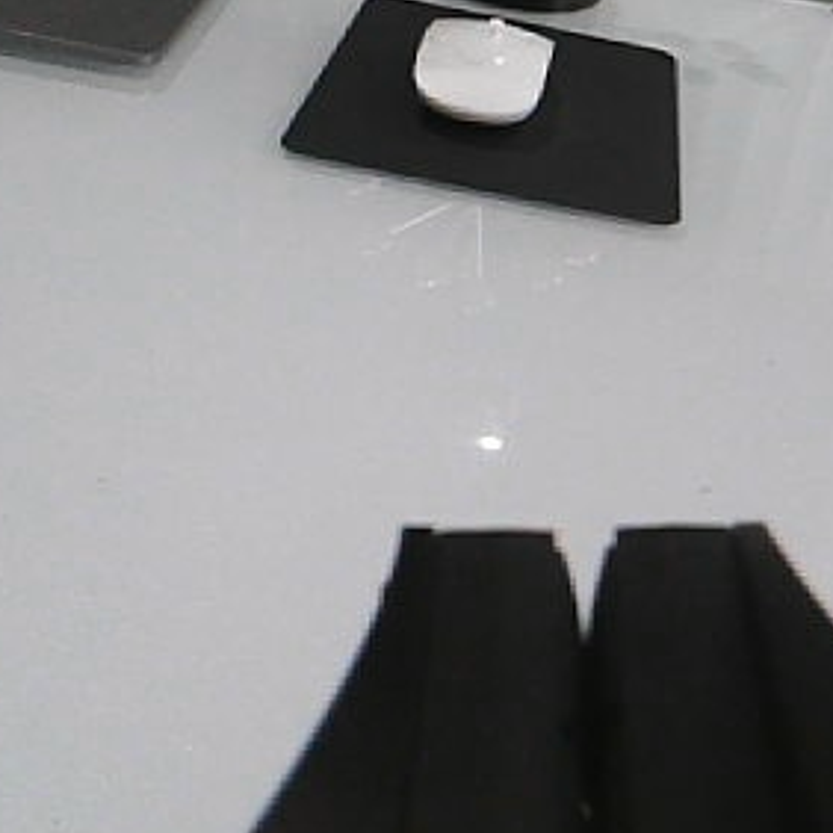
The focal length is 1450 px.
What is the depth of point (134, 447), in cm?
39.9
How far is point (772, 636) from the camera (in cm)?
9.7
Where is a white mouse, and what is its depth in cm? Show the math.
Pixel: (482, 72)
Endpoints: (416, 53), (542, 85)
Size in pixels = √((542 − 416)² + (85 − 53)²) = 130 px
Physical size ≈ 5.7 cm
Distance from the camera = focal length × physical size ÷ size in pixels = 1450 × 5.7 ÷ 130 = 63.6 cm
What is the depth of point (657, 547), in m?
0.11
